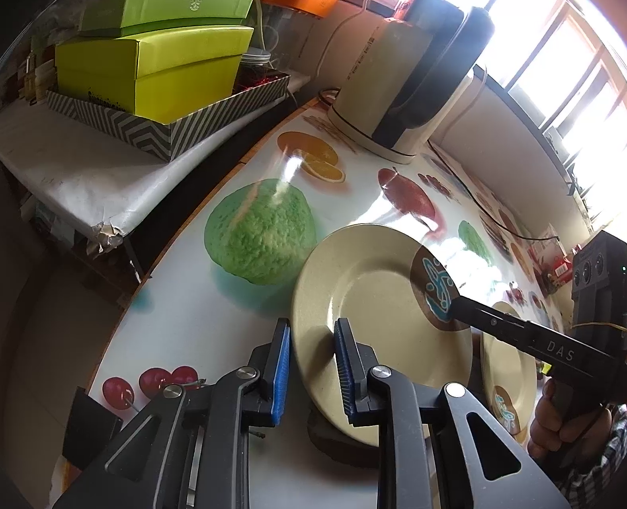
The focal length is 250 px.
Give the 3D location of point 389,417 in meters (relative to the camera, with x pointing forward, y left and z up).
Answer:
(0.057, -0.022, -0.047)

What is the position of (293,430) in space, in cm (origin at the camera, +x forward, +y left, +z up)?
(10.3, 1.0, -9.1)

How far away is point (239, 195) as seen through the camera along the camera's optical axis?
168 millimetres

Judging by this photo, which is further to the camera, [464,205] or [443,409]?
[464,205]

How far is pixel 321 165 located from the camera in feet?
0.737

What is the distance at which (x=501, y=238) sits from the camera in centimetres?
34.8

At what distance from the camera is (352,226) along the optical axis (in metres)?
0.161

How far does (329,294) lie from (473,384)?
0.518 ft

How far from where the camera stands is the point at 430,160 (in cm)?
37.6

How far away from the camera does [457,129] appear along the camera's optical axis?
424 millimetres

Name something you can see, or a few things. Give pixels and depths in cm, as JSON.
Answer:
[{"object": "fruit-printed table", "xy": [217, 299], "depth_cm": 12.6}]

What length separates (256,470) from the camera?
0.276 ft

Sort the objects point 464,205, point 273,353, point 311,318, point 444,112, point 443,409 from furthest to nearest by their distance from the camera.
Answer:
point 464,205, point 444,112, point 311,318, point 273,353, point 443,409

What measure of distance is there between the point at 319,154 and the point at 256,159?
7.0cm

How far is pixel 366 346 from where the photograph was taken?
0.099m

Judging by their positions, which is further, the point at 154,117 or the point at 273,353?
the point at 154,117

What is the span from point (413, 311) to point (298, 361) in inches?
3.75

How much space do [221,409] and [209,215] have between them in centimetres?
12.5
